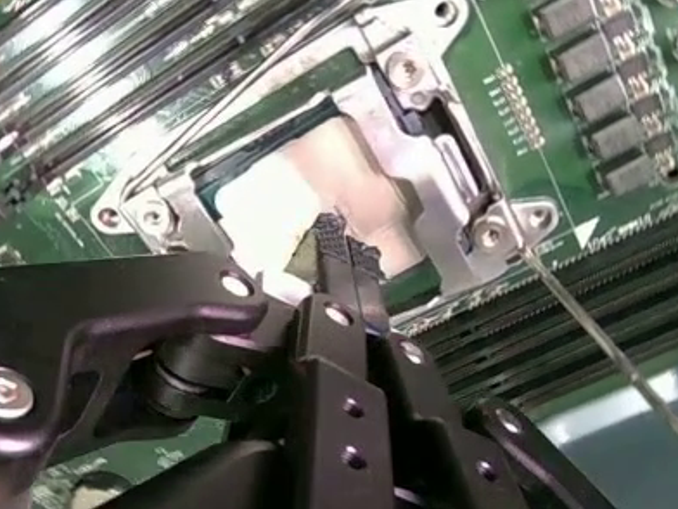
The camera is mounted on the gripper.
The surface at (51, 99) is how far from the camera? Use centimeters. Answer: Looks like 15.7 centimeters.
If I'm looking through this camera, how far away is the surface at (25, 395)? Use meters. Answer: The camera is 0.068 meters from the surface at (25, 395).
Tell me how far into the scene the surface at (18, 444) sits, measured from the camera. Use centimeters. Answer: Close to 6.3 centimeters.
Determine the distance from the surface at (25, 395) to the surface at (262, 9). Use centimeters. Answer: It comes to 10.9 centimeters.
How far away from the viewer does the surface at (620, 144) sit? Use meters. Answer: 0.164 meters from the camera.
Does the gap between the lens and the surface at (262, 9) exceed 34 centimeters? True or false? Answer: false
